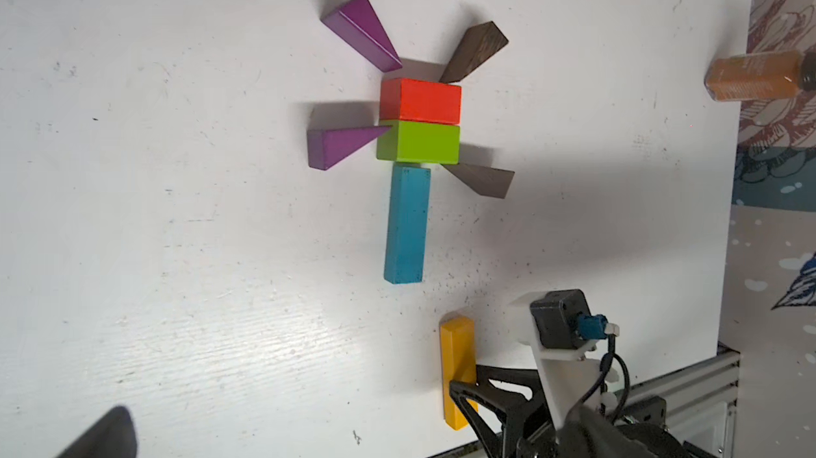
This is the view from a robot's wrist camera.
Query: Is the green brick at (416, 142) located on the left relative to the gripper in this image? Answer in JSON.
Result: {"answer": false}
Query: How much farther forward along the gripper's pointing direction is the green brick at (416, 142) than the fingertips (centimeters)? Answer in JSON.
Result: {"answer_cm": 25.0}
